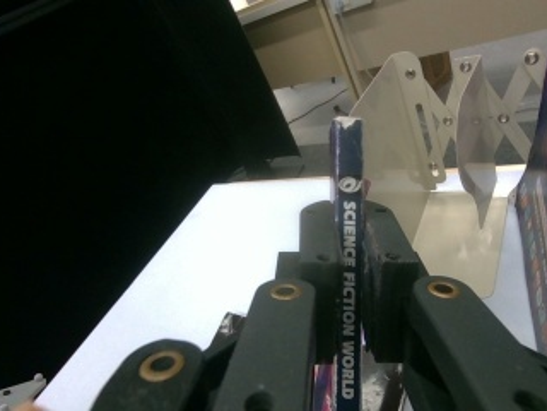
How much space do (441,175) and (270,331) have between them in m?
0.39

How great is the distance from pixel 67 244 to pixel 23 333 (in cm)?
27.8

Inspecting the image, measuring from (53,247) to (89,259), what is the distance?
0.405ft

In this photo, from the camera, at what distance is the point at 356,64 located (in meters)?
1.63

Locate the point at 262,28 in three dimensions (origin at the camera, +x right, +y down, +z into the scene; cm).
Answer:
(-4.6, -80.5, 169.8)

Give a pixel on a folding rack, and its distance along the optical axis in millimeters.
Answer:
[435, 129], 364 millimeters

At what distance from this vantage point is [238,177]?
1.87 m

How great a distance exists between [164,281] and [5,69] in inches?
38.08

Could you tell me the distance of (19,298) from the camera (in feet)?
3.75

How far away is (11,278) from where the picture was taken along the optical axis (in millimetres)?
1126

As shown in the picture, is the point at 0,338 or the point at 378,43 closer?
the point at 0,338

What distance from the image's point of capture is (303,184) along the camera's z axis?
564mm

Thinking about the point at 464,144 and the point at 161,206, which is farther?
the point at 161,206

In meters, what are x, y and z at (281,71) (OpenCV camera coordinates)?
(0.042, -0.661, 1.832)

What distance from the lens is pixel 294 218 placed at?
511 millimetres

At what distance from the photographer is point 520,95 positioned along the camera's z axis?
11.51 inches

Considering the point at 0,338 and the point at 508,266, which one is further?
the point at 0,338

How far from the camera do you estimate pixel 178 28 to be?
141.4 centimetres
